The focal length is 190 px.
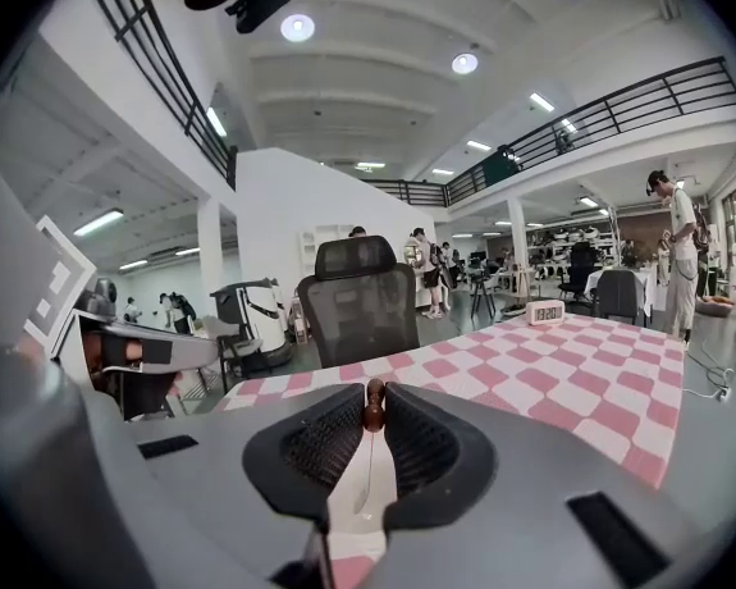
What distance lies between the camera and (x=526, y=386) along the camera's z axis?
30.6cm

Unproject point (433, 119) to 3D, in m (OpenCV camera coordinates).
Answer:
(2.073, -5.634, 4.710)

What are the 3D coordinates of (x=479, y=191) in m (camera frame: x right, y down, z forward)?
(3.033, -2.805, 4.423)

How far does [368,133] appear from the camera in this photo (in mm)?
5315

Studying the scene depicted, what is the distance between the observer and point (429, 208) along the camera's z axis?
558.3 centimetres

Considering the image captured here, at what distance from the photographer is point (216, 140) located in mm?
2381

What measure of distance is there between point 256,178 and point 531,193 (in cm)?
592.7

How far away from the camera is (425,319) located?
12.362 ft

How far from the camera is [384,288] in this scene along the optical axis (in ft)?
2.829

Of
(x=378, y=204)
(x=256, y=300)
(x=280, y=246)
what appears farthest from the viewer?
(x=378, y=204)

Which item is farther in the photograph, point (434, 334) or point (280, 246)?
point (280, 246)

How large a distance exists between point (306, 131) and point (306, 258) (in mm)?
4838

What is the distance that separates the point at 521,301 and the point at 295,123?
7.674 meters

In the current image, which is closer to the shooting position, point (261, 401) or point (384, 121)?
point (261, 401)

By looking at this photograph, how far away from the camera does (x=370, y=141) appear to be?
5674 mm

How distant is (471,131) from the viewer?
410.9cm

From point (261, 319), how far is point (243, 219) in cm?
217.5

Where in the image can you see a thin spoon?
(373, 407)
